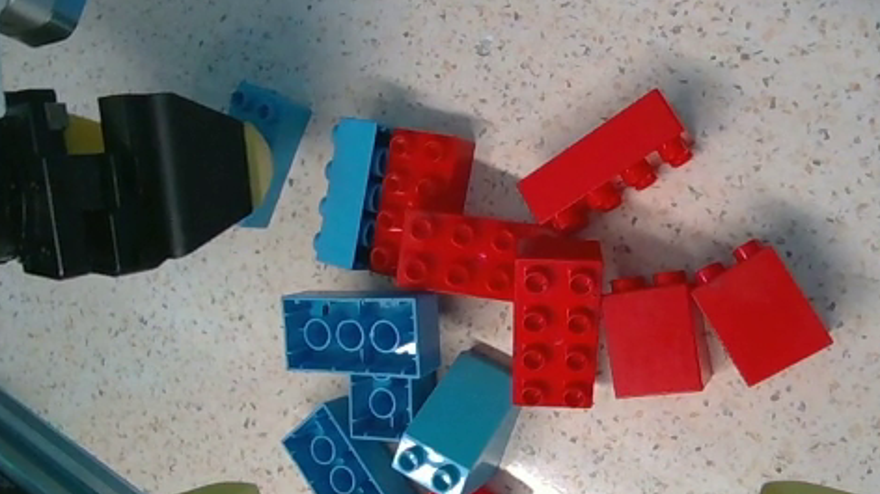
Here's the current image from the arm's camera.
If the photo were a map with north at the top, would the red lego at (558, 271) be south of the light blue block at (450, 452)?
no
Suppose you tipped the photo onto its side so its top edge faced right. Which of the red lego at (558, 271) or the red block at (582, 181) would sit nearer the right edge?
the red block
